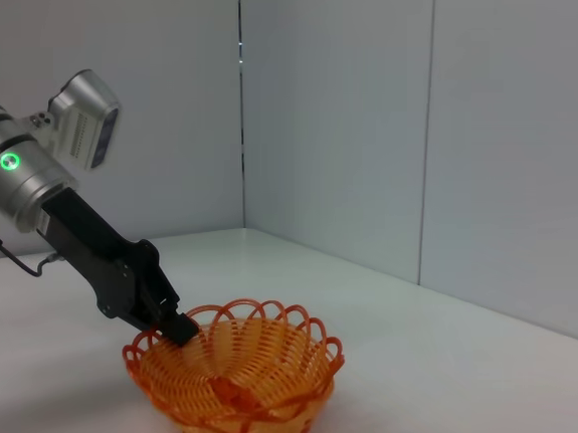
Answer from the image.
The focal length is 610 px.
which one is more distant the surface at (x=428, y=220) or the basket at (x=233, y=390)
surface at (x=428, y=220)
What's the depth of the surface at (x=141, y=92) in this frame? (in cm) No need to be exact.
94
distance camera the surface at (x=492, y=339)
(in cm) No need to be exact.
55
